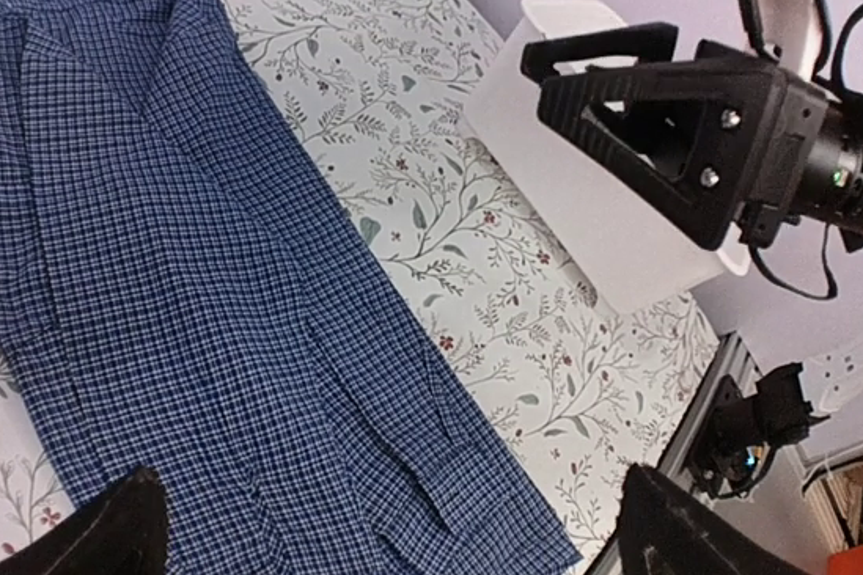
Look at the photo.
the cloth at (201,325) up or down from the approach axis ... down
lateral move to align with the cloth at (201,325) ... left by 5 inches
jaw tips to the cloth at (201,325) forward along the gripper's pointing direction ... 8 inches
